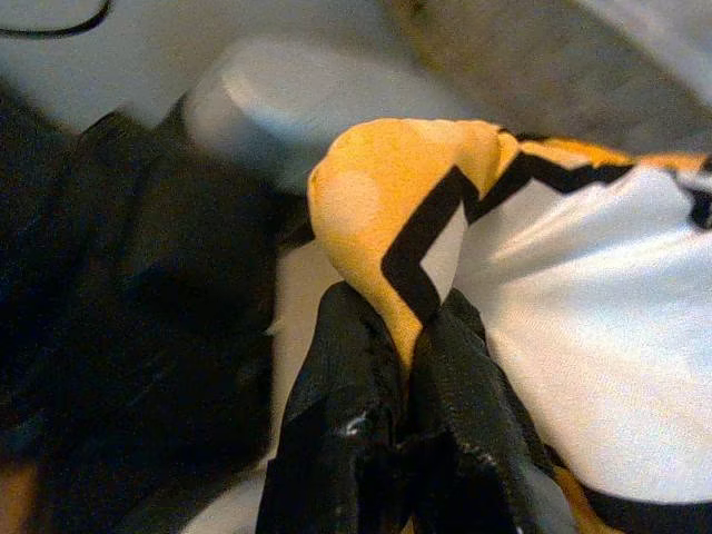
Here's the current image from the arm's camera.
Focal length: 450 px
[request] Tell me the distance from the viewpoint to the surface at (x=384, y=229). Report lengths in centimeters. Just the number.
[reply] 7.3
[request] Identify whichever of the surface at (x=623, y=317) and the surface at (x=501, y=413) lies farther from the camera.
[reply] surface at (x=623, y=317)
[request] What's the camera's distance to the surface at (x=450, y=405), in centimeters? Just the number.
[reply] 6.1
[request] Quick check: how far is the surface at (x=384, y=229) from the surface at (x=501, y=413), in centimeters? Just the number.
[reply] 3.2
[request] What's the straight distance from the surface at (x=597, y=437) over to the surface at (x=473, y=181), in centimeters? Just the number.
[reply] 5.1
